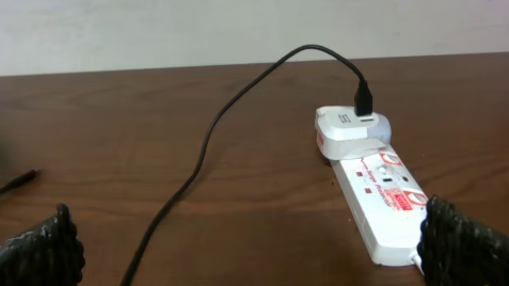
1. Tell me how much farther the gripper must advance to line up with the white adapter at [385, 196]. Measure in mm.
about 170 mm
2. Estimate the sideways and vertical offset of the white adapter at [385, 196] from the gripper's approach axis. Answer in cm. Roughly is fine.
right by 12 cm, down by 11 cm
